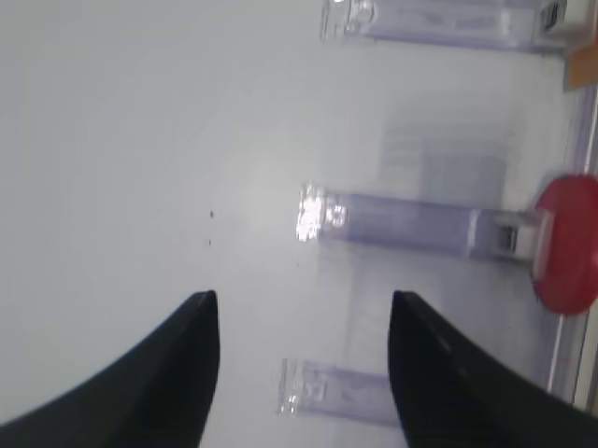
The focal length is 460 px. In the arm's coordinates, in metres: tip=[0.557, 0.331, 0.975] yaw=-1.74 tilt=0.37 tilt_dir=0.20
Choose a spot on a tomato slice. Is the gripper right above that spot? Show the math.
Tomato slice: at (564, 242)
Spot straight below the gripper: (338, 233)
Gap right in the image ~ 0.122 m
Gap up in the image ~ 0.003 m
Image right, in the arm's axes = (cos(yaw), sin(yaw)) = (cos(-1.74), sin(-1.74)) = (-0.168, -0.986)
Image up, in the arm's axes = (-sin(yaw), cos(yaw)) = (0.986, -0.168)
Move = gap right * image right + gap up * image up = 0.122 * (-0.168, -0.986) + 0.003 * (0.986, -0.168) = (-0.018, -0.121) m
Goal = tip + move = (0.557, 0.331) + (-0.018, -0.121) = (0.539, 0.210) m
Distance to move = sqrt((-0.018)**2 + (-0.121)**2) = 0.122 m
Lined up (within 0.02 m)? 0.122 >= 0.02, so no
